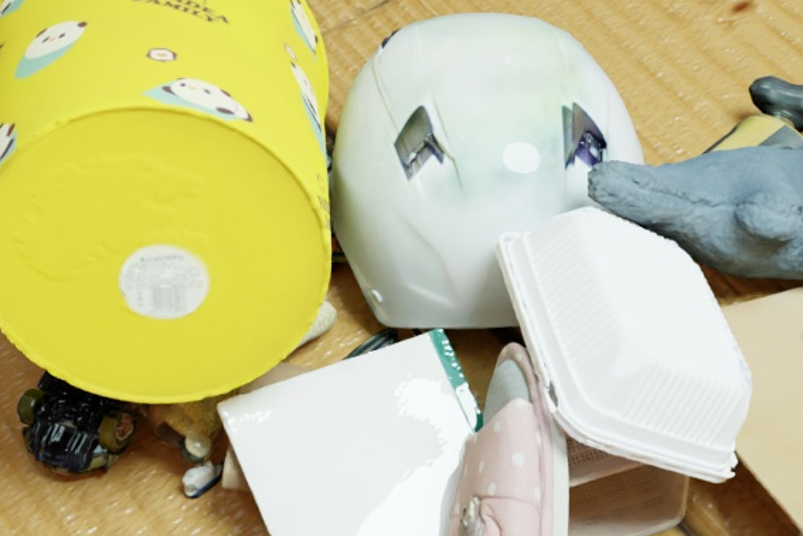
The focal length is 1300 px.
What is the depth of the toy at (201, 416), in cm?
86.1
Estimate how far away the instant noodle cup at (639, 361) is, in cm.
76.5
